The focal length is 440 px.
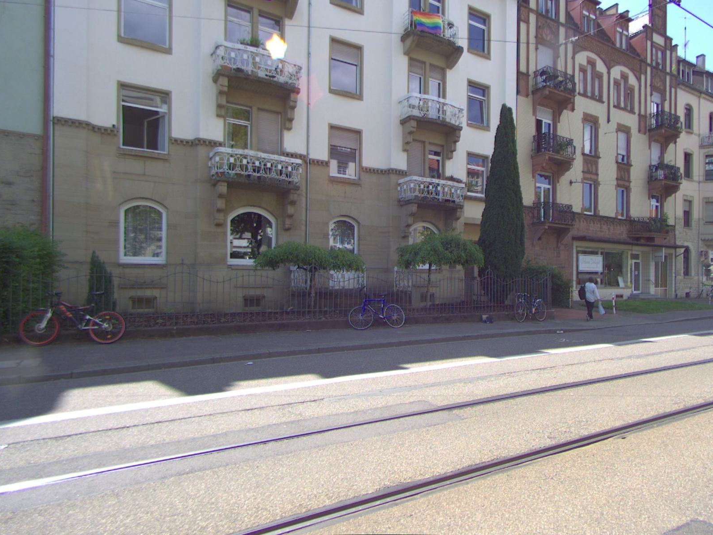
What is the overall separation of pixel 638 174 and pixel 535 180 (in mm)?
10177

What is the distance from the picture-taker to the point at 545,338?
33.9 ft

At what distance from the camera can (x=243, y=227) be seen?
71.3 ft

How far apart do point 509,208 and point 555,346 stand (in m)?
7.13

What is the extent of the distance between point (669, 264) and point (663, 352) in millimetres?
27603

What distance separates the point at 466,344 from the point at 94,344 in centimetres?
742

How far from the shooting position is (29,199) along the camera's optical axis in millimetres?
13703

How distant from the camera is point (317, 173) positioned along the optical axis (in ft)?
58.9

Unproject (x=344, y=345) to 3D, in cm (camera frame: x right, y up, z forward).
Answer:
(-24, -155, 910)

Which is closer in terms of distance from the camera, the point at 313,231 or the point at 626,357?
the point at 626,357

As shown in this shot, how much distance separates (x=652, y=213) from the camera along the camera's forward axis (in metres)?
30.1

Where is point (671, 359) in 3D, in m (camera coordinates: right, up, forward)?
(5.73, -1.61, 7.60)

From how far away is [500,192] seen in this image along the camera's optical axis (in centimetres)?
1524

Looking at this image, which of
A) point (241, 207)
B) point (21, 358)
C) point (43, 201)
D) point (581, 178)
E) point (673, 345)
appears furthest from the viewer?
point (581, 178)

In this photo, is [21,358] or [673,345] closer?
[21,358]

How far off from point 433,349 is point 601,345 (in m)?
3.84

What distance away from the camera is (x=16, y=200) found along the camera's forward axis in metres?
13.5

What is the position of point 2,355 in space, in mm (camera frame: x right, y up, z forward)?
(-5864, -1399, 7706)

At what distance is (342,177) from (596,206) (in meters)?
17.5

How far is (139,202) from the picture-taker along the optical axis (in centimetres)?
1568

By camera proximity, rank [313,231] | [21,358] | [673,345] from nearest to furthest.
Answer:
[21,358] < [673,345] < [313,231]

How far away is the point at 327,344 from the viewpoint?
8.92 metres
